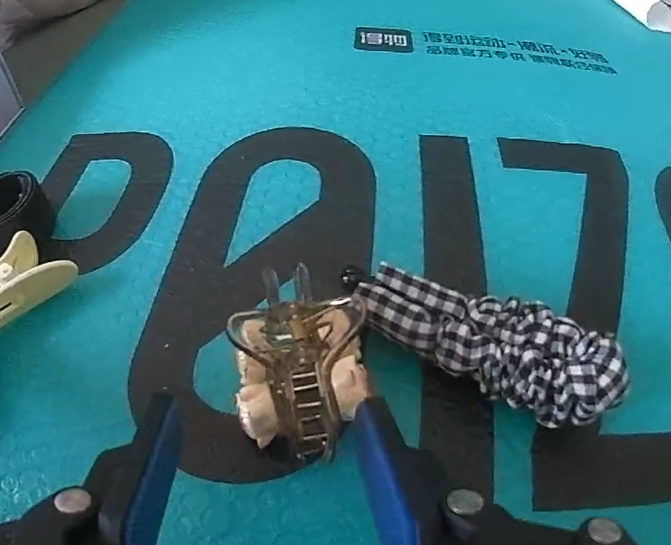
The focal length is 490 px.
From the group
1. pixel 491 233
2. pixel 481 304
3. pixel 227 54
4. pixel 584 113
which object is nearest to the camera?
pixel 481 304

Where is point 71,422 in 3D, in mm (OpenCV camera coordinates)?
(-93, 55, 151)

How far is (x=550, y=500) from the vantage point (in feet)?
0.436

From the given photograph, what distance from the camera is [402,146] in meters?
0.235

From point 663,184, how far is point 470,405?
17.4 cm

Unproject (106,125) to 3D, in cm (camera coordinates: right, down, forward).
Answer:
(-13.6, -9.0, 26.1)

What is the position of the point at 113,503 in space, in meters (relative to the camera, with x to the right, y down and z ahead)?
(-0.038, 0.041, 0.073)

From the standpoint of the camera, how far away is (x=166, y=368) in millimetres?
166

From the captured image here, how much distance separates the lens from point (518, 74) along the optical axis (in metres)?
0.278

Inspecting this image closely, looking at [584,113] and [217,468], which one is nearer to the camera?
[217,468]

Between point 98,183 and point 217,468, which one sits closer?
point 217,468

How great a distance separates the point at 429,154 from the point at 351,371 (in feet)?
0.434

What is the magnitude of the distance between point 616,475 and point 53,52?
0.482m

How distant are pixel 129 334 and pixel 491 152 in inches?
7.35

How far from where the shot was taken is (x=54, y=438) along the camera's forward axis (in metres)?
0.146

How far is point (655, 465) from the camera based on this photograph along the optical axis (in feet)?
0.444

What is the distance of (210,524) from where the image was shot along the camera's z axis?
5.18 inches

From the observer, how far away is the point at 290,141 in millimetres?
241

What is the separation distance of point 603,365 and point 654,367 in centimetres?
5.5

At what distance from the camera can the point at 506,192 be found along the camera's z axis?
21.4cm

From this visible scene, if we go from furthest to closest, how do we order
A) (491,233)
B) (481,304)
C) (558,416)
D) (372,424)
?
(491,233), (481,304), (558,416), (372,424)

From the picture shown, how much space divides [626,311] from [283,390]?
0.141m

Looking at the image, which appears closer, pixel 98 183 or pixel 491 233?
pixel 491 233
